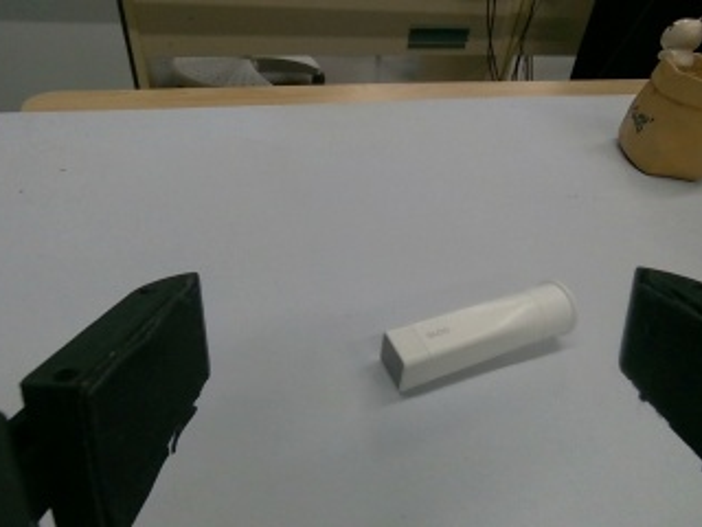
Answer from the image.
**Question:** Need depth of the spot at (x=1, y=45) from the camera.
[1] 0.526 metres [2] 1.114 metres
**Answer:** 2

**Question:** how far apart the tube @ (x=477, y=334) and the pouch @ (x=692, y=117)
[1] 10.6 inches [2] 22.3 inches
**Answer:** 1

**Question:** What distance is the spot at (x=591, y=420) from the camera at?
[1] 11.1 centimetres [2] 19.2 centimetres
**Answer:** 2

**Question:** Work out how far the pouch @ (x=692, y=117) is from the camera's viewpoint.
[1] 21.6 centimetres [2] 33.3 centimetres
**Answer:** 2

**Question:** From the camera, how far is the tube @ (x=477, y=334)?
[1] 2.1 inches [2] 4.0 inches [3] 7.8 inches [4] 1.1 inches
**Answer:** 3

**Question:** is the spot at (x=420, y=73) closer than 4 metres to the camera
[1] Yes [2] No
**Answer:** 1

